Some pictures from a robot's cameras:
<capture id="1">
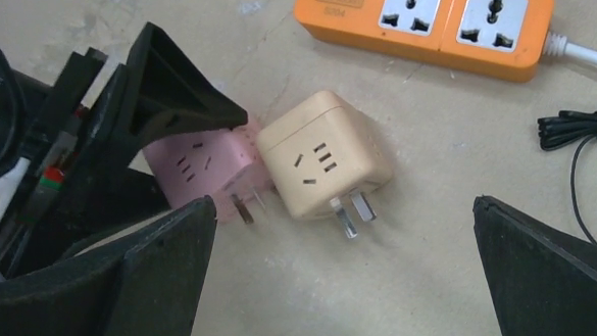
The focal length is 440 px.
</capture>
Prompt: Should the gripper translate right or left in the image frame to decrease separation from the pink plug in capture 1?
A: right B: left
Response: B: left

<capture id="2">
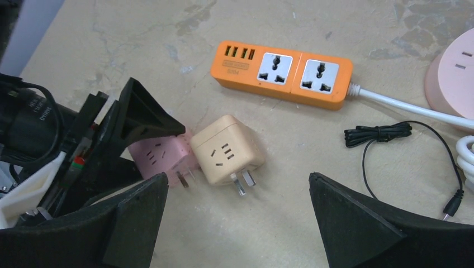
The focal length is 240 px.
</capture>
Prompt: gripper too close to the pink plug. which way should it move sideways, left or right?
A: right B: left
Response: A: right

